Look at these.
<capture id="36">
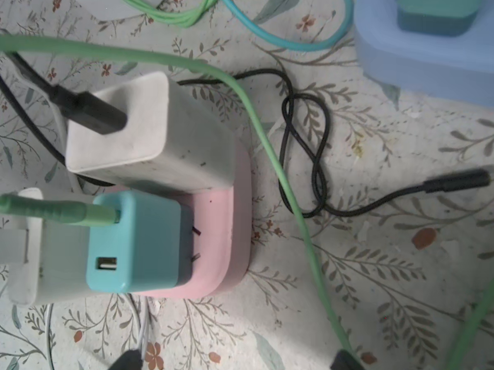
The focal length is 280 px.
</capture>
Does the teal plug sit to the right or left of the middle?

Left

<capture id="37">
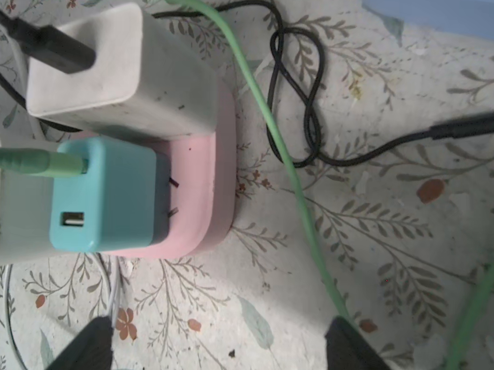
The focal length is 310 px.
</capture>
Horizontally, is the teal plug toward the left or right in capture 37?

Left

